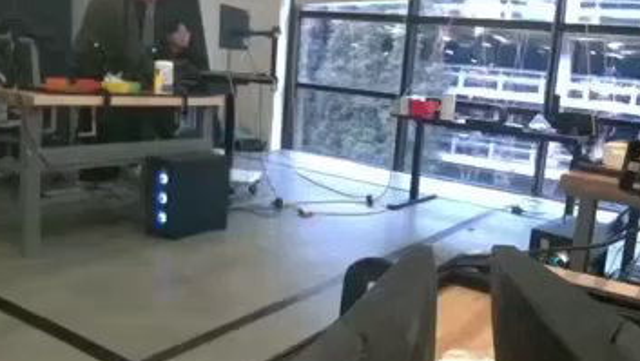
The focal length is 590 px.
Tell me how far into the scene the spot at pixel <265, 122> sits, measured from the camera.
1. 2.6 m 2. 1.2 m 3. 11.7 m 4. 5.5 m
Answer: 4.
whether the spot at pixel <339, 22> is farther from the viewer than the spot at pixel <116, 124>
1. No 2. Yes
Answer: 2.
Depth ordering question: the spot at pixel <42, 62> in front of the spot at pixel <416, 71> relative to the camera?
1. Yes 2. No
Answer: 1.
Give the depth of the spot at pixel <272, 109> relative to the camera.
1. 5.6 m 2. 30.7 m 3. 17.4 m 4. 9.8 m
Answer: 1.
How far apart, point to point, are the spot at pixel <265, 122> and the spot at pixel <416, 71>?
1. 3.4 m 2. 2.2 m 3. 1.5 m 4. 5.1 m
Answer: 3.
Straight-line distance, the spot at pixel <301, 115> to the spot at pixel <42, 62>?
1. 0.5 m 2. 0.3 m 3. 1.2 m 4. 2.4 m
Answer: 4.
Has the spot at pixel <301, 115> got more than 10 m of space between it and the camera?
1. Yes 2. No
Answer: 2.
